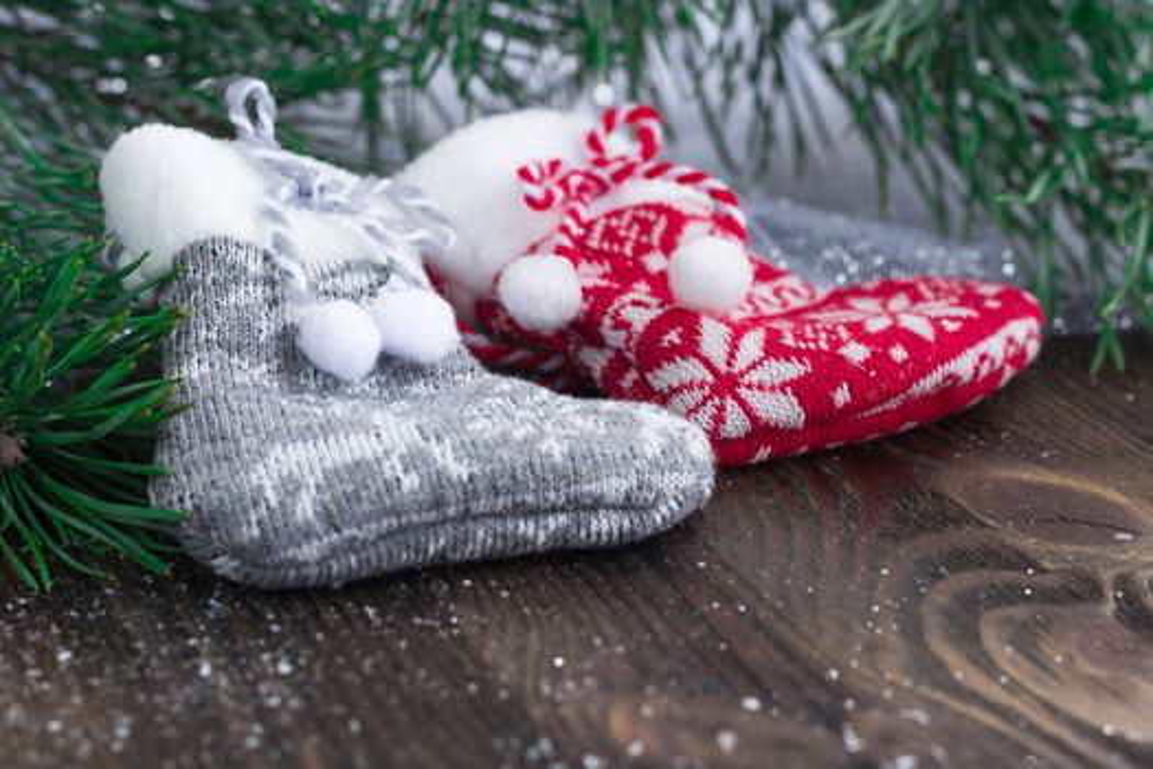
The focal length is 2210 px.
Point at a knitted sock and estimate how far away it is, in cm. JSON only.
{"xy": [697, 295], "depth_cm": 40.7}
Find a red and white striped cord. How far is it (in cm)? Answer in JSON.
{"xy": [578, 203], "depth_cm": 43.1}
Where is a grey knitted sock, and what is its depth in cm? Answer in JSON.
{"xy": [389, 447], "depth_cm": 35.3}
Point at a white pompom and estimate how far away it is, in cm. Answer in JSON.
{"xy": [416, 324], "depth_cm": 38.0}
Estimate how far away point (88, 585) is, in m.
0.351
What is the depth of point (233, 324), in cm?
37.5
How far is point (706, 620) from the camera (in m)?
0.346
